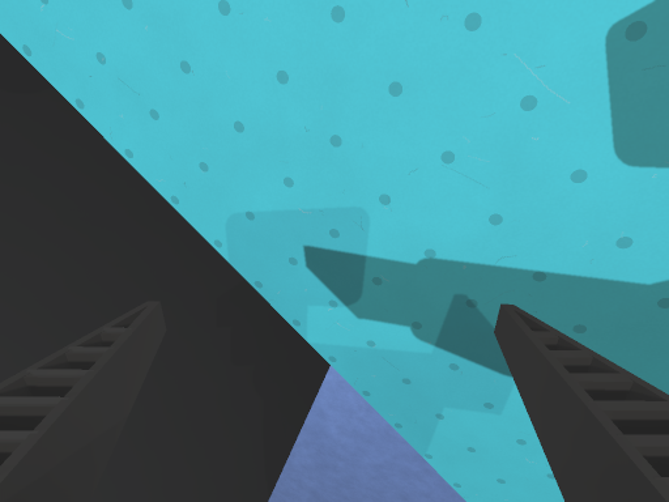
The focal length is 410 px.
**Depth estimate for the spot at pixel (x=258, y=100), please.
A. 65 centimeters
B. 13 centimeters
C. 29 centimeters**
B

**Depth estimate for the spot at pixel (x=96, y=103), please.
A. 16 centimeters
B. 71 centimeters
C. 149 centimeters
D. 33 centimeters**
A

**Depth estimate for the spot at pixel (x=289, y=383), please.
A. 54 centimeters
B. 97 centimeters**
A

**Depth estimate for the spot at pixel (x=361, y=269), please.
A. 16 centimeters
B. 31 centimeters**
A

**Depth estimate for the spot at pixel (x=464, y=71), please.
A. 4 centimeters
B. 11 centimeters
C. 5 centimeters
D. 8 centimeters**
B

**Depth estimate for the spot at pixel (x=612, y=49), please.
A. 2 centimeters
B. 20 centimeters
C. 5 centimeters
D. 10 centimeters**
D

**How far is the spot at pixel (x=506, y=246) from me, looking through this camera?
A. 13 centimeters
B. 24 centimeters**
A

